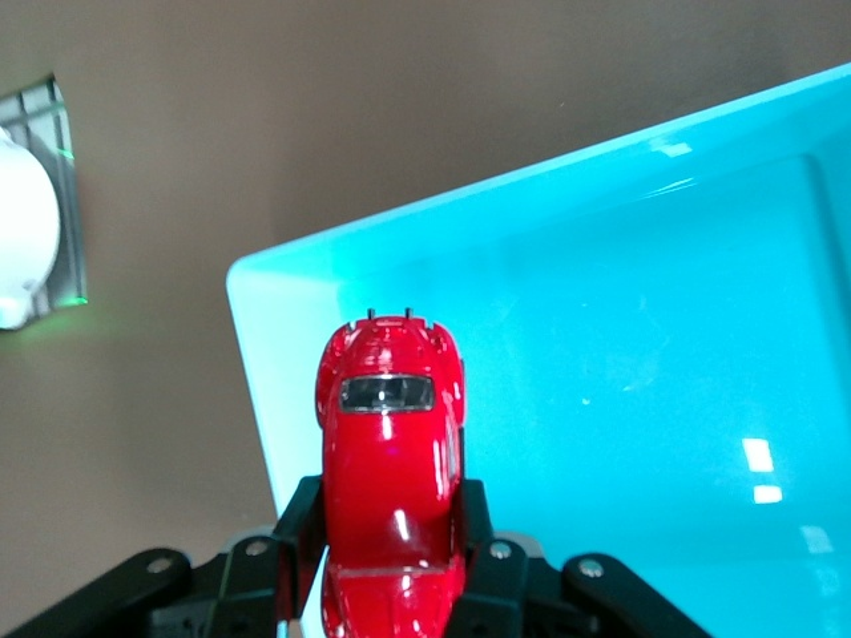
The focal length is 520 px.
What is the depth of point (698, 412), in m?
0.284
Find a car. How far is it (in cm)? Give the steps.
Position in the image: (391, 371)
Edges: (323, 474), (462, 474)
Span in pixels = 462 - 323 = 139 px
True span: about 3.9 cm
Depth = focal length * true span / span in pixels = 520 * 3.9 / 139 = 14.6 cm
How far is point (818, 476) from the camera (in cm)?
26.8
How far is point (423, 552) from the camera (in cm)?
13.4
